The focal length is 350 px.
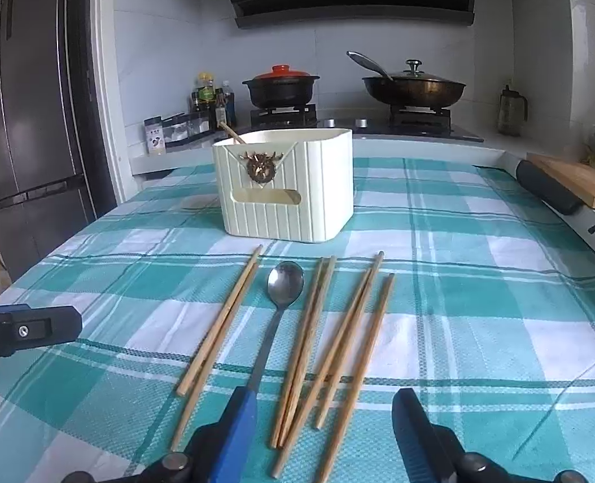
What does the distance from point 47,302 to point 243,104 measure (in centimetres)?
121.9

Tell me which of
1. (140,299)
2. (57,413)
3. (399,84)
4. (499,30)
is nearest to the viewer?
(57,413)

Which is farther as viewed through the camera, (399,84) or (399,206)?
(399,84)

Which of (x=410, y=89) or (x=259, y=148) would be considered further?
(x=410, y=89)

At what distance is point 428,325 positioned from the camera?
0.873 ft

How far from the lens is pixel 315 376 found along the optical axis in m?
0.229

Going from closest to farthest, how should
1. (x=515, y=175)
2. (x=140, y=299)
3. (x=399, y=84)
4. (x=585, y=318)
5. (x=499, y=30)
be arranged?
1. (x=585, y=318)
2. (x=140, y=299)
3. (x=515, y=175)
4. (x=399, y=84)
5. (x=499, y=30)

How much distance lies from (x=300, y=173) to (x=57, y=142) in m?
0.995

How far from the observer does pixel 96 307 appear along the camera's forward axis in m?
0.336

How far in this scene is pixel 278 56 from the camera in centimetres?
128.4

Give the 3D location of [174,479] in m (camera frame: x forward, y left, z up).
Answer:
(0.063, 0.030, -0.054)

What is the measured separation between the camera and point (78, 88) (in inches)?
31.99

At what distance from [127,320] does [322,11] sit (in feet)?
4.106

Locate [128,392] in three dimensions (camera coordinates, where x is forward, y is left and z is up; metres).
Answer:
(0.223, 0.131, -0.108)

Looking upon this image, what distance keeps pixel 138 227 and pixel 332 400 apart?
461 mm

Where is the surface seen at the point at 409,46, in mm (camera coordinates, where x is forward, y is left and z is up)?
(1152, -409, 781)

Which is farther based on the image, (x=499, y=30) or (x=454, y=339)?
(x=499, y=30)

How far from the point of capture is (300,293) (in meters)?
0.326

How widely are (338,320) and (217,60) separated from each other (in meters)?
1.403

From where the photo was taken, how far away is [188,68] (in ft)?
4.026

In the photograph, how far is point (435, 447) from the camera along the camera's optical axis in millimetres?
73

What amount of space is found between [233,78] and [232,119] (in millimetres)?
190

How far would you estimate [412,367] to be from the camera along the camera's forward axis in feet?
0.743
